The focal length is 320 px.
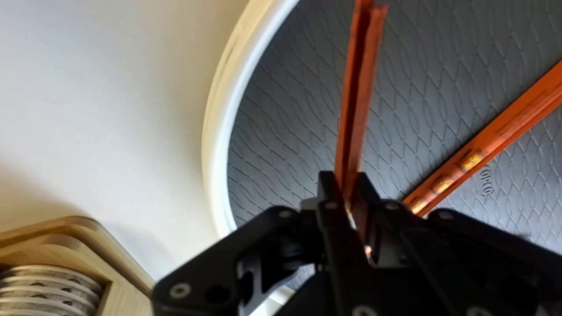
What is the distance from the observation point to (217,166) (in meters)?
0.229

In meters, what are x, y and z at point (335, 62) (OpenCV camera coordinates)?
(0.031, -0.058, 0.193)

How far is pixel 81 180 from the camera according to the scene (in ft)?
0.834

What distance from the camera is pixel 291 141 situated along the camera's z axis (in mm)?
226

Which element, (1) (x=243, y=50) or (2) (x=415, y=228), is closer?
(2) (x=415, y=228)

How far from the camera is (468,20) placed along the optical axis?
18.4 centimetres

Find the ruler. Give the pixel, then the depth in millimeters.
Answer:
(364, 101), 136 millimeters

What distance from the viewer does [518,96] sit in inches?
8.48

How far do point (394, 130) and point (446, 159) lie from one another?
55 millimetres

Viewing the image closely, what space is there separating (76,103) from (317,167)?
171mm

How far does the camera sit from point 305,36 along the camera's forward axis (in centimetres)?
18.1

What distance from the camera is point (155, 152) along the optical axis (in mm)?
244

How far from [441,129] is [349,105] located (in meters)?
0.124

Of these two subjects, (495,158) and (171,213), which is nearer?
(495,158)

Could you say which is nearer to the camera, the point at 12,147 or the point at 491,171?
the point at 12,147

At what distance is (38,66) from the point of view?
198mm

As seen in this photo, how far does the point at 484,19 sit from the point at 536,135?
0.112m

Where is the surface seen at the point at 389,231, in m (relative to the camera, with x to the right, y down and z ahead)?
(0.037, 0.025, 0.111)
